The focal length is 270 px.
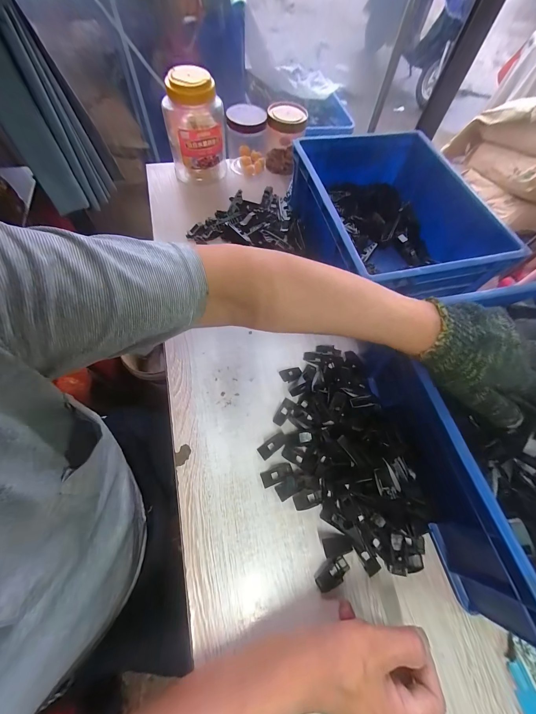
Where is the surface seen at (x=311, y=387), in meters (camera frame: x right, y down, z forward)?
(0.065, 0.044, 0.393)

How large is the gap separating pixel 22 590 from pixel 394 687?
302 millimetres

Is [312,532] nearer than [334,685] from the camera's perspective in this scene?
No

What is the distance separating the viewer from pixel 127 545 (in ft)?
1.133

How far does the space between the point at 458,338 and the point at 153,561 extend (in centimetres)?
55.4

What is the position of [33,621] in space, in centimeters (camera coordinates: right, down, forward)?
(-18.6, 21.0, 21.2)

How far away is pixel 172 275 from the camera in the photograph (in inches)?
8.61

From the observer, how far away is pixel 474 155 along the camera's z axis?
1.766 metres

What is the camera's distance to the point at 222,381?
403mm

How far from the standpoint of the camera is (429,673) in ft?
0.762

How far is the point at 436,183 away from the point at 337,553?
2.046 feet

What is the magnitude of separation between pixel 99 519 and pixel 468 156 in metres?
2.682

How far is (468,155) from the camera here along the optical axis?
71.70 inches

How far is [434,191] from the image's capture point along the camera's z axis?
499mm

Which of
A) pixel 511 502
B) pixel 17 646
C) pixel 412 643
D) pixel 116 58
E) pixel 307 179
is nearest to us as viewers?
pixel 17 646

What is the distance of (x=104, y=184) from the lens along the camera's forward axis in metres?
0.704

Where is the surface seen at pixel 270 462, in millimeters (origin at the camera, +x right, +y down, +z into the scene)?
(3, 141, 358)

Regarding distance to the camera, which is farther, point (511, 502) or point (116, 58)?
point (116, 58)

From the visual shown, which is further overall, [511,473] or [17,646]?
[511,473]

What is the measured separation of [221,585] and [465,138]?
2684 millimetres

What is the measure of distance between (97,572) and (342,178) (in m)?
0.814

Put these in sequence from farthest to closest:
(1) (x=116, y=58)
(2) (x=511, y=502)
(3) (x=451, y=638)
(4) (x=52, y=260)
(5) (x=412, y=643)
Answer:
(1) (x=116, y=58) > (3) (x=451, y=638) > (2) (x=511, y=502) > (5) (x=412, y=643) > (4) (x=52, y=260)

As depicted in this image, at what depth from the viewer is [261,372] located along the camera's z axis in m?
0.416
